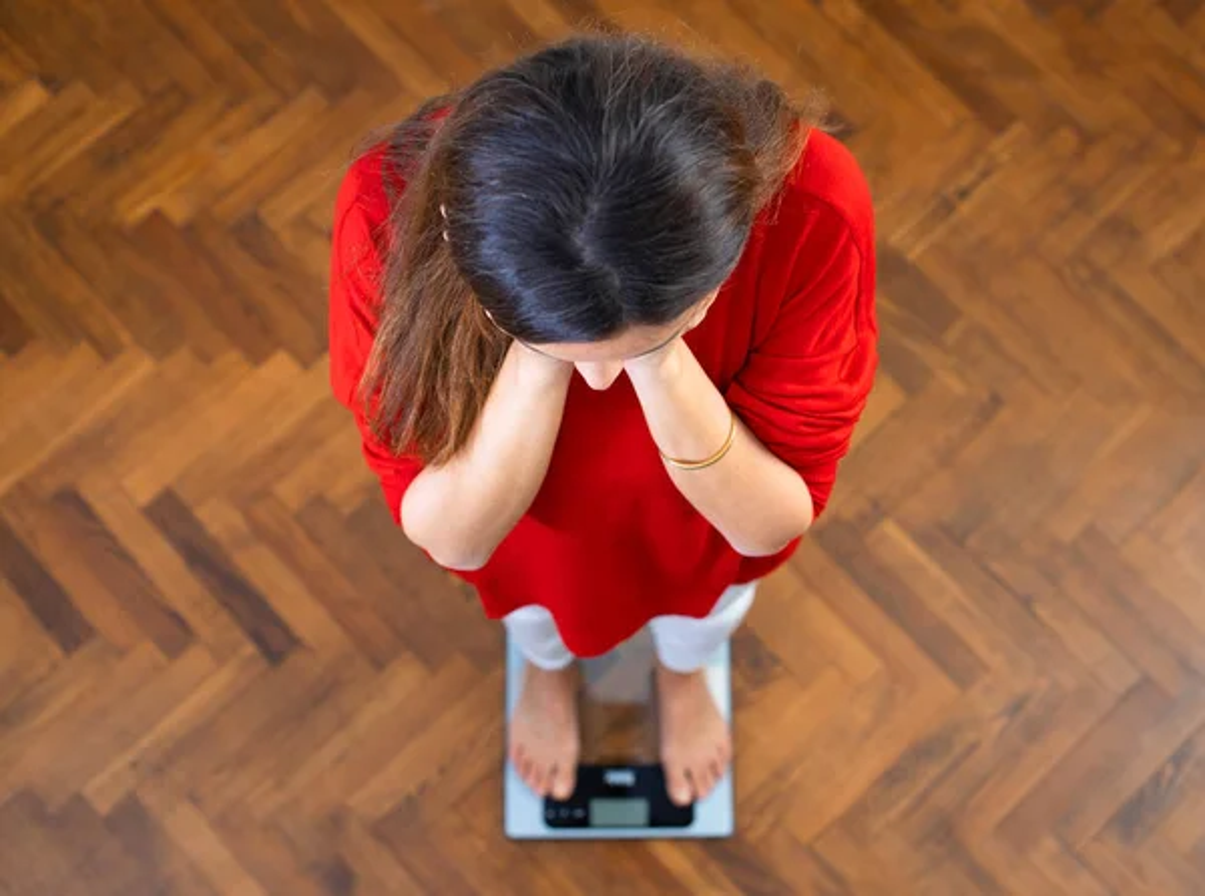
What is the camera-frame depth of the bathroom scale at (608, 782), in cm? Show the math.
Edge pixels: (504, 718), (731, 718)
Real span parallel to the image plane ≈ 29.1 cm
Span in pixels = 731 - 504 = 227 px
Focal length ≈ 1160 px
Depth = focal length × real span / span in pixels = 1160 × 29.1 / 227 = 148.7 cm
